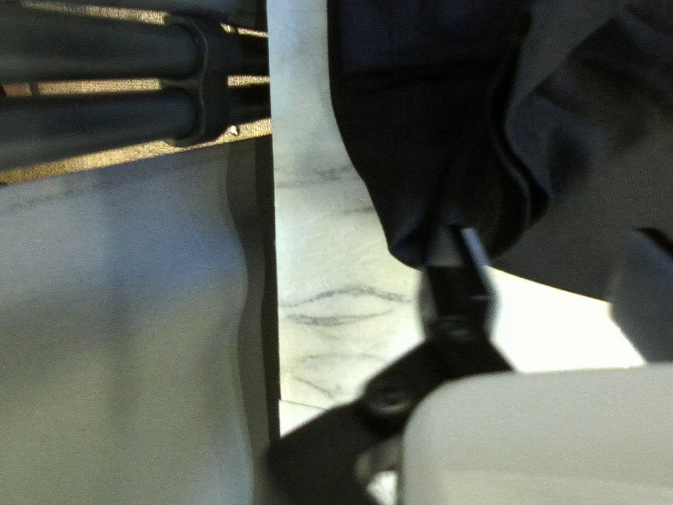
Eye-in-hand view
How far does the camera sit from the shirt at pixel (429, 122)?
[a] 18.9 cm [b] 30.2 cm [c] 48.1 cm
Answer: [a] 18.9 cm
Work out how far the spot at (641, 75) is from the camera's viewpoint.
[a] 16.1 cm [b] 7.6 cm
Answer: [a] 16.1 cm
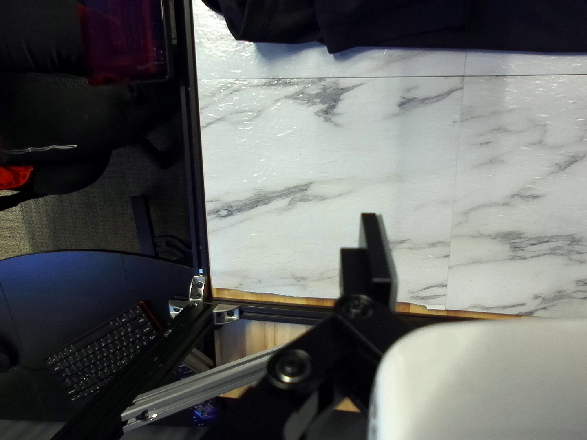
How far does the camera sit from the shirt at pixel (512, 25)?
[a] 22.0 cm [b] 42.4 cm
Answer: [b] 42.4 cm
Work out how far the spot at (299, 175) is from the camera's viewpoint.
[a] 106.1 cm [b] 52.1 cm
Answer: [b] 52.1 cm
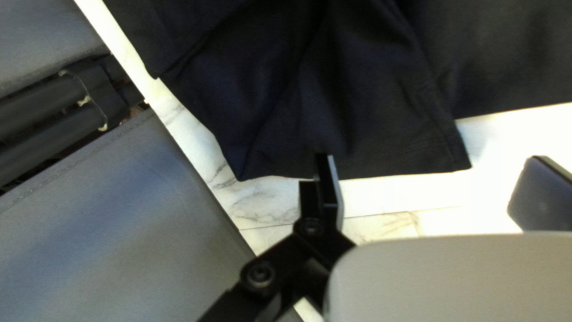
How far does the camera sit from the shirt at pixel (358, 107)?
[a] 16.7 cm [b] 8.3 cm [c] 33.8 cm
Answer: [a] 16.7 cm
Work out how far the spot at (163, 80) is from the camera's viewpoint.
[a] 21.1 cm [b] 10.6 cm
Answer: [a] 21.1 cm
